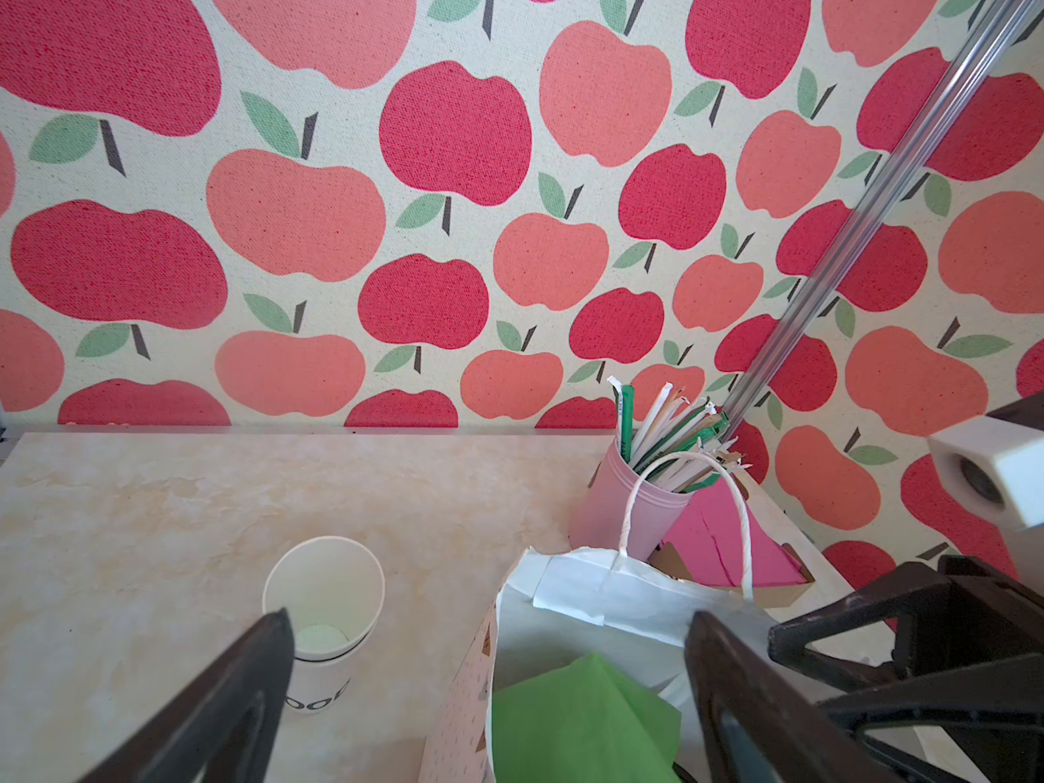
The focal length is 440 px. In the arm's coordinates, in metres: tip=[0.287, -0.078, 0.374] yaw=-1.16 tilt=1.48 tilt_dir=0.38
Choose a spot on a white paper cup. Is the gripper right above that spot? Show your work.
White paper cup: at (323, 603)
Spot straight below the gripper: below the picture
Error right in the picture ~ -0.065 m
Error up in the picture ~ 0.184 m
Picture right, in the arm's axes = (cos(yaw), sin(yaw)) = (cos(-1.16), sin(-1.16)) = (0.399, -0.917)
Picture up, in the arm's axes = (-sin(yaw), cos(yaw)) = (0.917, 0.399)
Move = error right * picture right + error up * picture up = -0.065 * (0.399, -0.917) + 0.184 * (0.917, 0.399) = (0.143, 0.133) m
New position = tip + move = (0.287, -0.078) + (0.143, 0.133) = (0.430, 0.055) m
Distance to move = sqrt(0.143**2 + 0.133**2) = 0.195 m
Lined up (within 0.02 m)? 0.195 >= 0.02, so no
